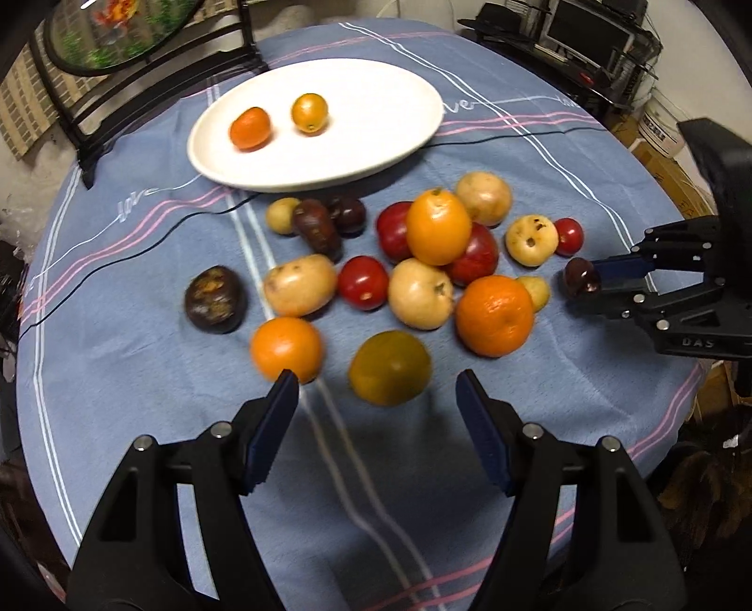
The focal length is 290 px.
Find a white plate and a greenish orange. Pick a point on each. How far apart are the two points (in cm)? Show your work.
White plate: at (400, 122), depth ≈ 25.3 cm
Greenish orange: at (390, 367), depth ≈ 13.4 cm
Offset across the image ≈ 21.0 cm
Depth offset = 25.3 - 13.4 = 11.9 cm
Straight-line distance = sqrt(offset across the image^2 + depth offset^2) = sqrt(21.0^2 + 11.9^2) = 24.1 cm
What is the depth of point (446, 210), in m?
0.131
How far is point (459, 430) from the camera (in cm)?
14.5
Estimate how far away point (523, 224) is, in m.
0.176
